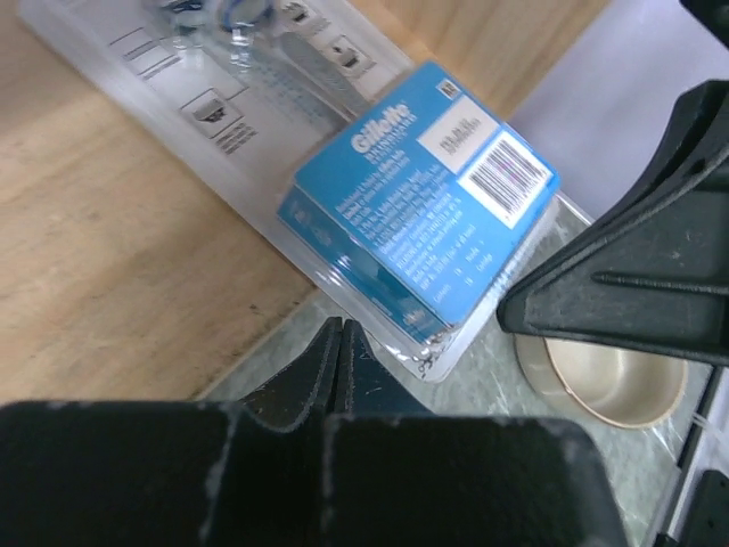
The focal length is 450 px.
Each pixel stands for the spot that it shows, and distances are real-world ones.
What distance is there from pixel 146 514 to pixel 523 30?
0.189 m

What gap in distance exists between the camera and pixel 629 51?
387mm

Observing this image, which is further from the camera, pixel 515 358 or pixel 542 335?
pixel 515 358

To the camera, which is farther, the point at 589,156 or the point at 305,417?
the point at 589,156

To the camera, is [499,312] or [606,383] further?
[606,383]

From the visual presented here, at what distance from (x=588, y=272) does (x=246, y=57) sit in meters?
0.146

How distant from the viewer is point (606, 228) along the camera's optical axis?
154mm

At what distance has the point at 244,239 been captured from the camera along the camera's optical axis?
0.148 m

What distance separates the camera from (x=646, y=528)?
38.6cm

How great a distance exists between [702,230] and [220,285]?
158 mm

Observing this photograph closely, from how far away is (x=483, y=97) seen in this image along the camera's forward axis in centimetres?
19.4

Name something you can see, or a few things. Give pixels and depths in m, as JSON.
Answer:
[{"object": "beige bowl", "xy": [604, 376], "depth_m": 0.415}]

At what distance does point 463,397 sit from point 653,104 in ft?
1.045

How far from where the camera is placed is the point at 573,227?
0.475 m

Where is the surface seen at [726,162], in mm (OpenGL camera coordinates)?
(112, 35, -136)

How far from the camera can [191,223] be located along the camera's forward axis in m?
0.145

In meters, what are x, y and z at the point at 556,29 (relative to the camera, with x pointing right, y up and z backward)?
(0.069, 0.089, -0.158)

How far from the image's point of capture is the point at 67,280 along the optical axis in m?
0.130
